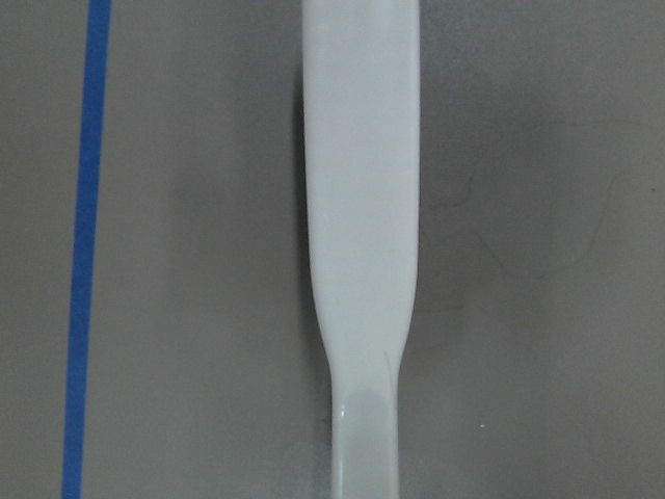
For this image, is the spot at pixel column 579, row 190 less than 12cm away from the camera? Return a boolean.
false
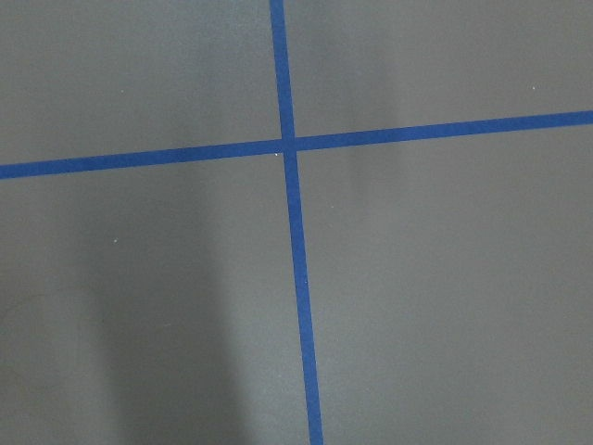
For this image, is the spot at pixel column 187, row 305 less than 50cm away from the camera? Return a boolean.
true
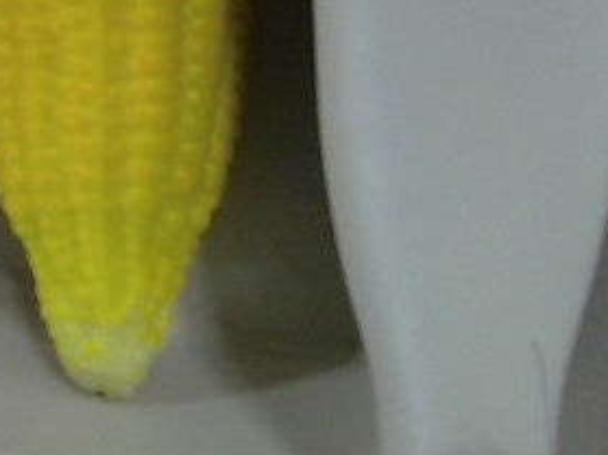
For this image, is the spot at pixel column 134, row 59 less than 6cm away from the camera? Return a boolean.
false
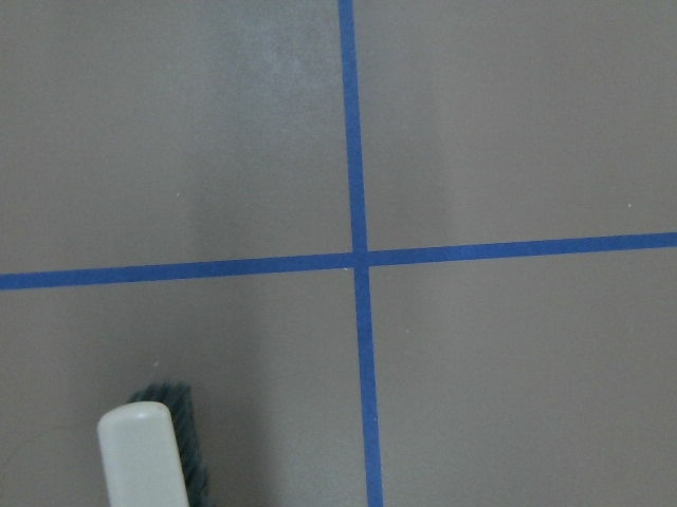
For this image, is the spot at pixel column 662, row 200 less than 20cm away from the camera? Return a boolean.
false
